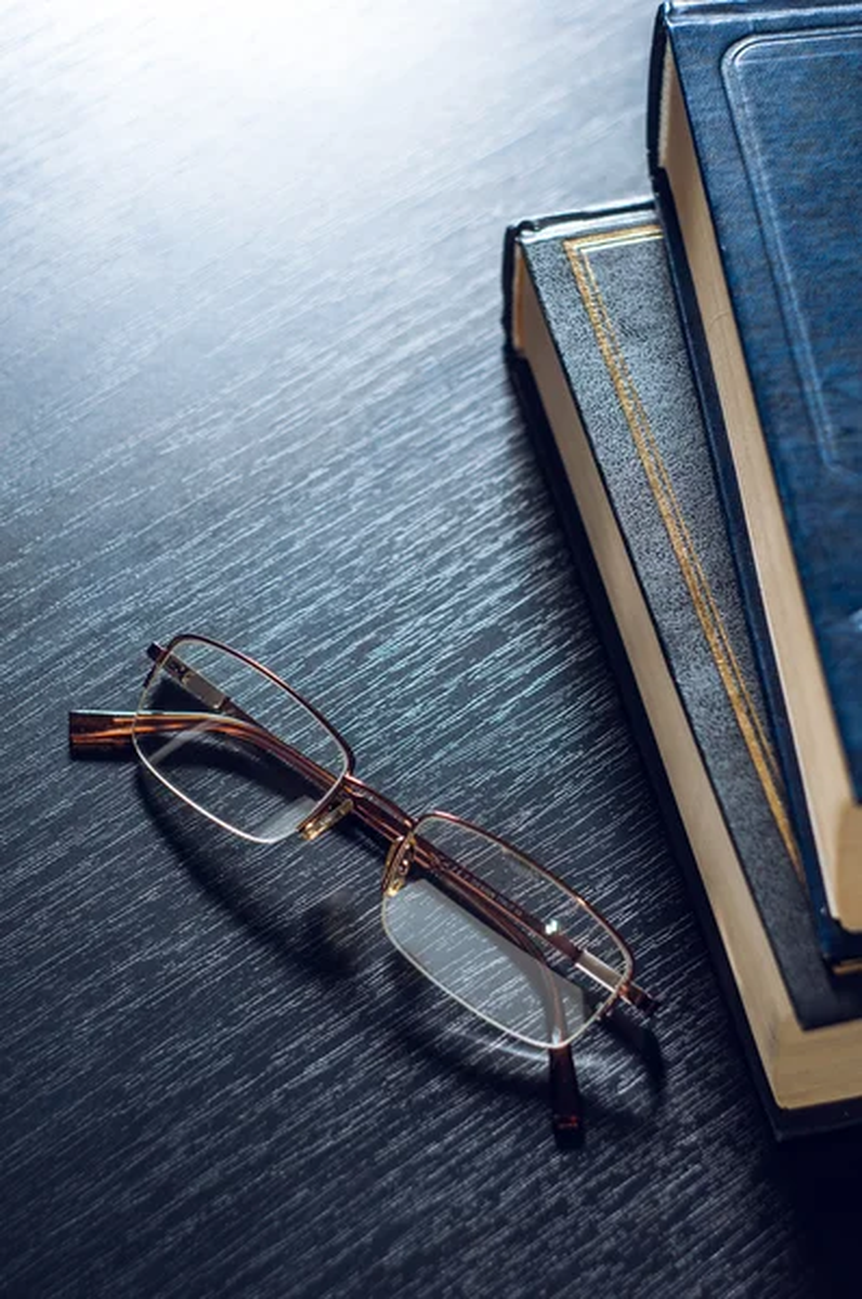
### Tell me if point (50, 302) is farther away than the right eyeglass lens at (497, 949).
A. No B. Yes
B.

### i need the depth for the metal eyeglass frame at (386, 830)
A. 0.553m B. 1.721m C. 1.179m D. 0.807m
A.

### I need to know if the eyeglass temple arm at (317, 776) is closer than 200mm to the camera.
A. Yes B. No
B.

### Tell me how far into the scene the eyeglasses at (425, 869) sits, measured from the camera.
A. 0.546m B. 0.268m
A.

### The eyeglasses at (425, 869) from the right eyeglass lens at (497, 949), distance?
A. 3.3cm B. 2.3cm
B.

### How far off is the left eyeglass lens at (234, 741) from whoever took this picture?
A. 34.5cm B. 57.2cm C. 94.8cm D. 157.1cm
B.

